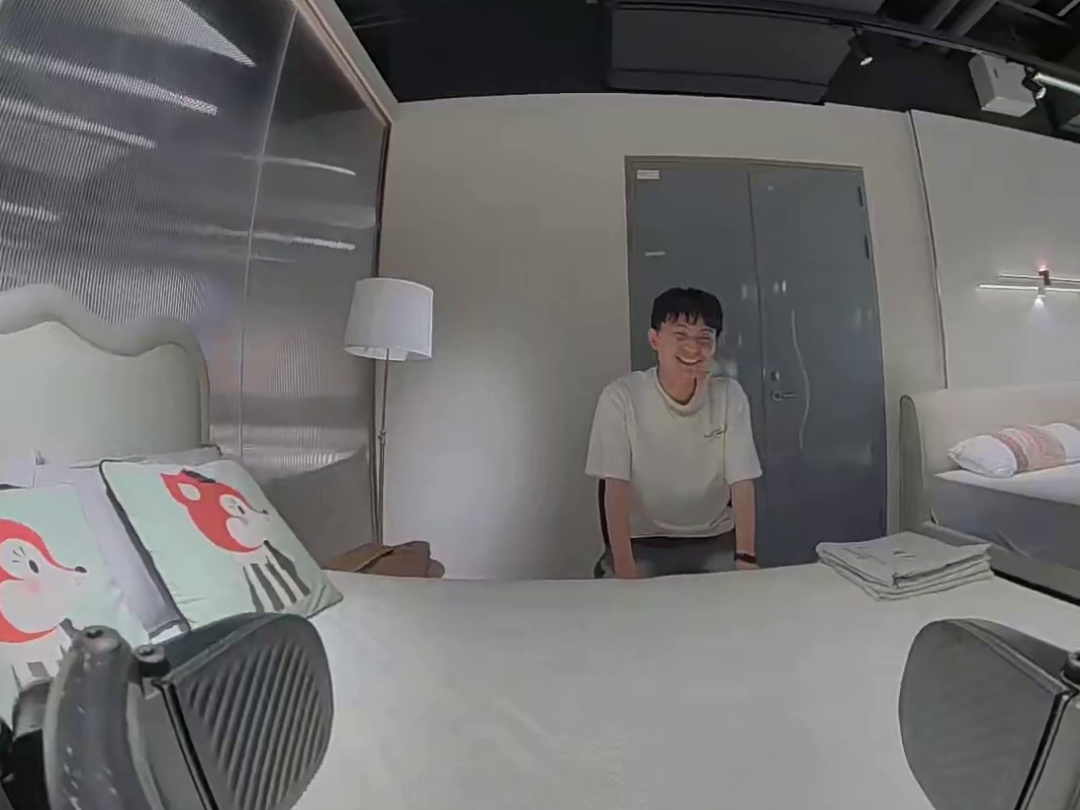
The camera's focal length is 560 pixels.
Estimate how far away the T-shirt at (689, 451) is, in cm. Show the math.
Physical size ≈ 45.6 cm
Endpoints: (588, 453), (755, 450)
Size in the image = √((755 - 588)² + (453 - 450)²) = 167 px
Distance = focal length · physical size / size in the image = 560 · 45.6 / 167 = 152.9 cm
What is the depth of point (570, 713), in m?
0.642
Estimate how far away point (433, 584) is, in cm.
119.9
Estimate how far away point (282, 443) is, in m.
1.831
